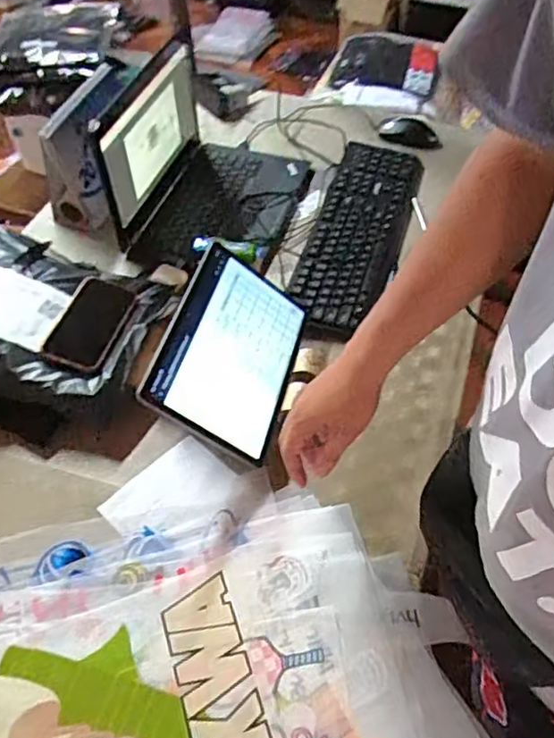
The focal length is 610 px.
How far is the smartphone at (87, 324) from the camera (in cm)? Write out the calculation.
Edge pixels: (114, 282), (65, 367)
Real size across the view ≈ 12.8 cm
Size in pixels = √((114 - 65)² + (367 - 282)²) = 98 px
Distance = focal length × real size / size in pixels = 610 × 12.8 / 98 = 79.7 cm
